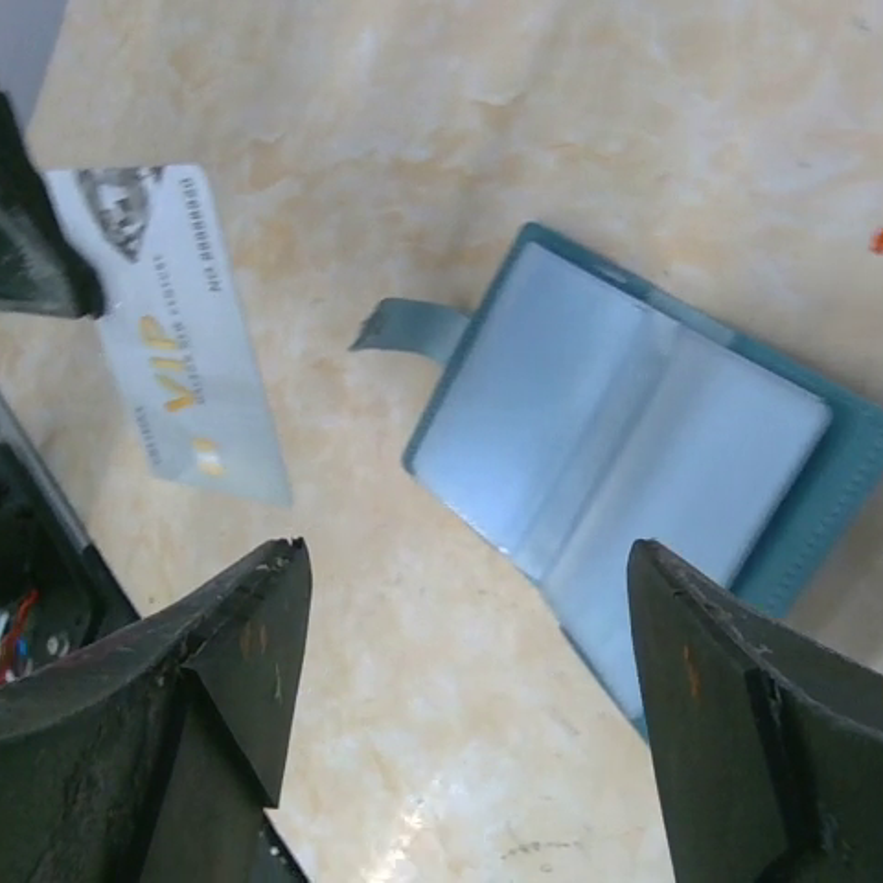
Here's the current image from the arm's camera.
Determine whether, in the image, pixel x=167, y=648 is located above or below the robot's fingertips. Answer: below
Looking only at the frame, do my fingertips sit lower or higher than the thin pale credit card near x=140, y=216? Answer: lower
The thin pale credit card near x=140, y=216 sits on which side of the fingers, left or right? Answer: left
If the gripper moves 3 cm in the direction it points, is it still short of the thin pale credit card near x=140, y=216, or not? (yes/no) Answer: yes
